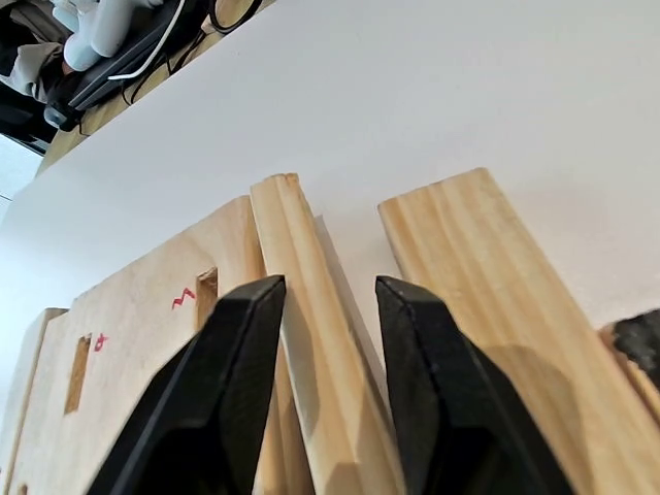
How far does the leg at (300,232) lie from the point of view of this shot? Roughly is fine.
Approx. 12 cm.
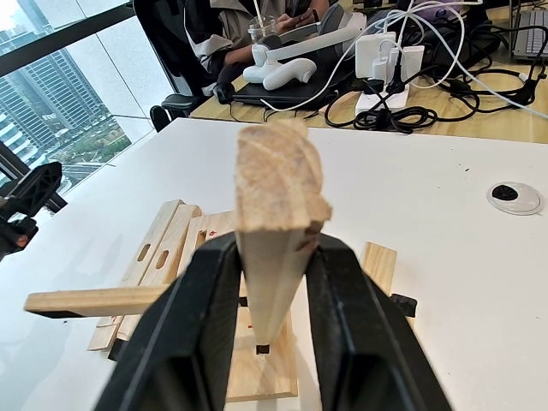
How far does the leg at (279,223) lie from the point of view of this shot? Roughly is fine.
Approx. 7 cm.
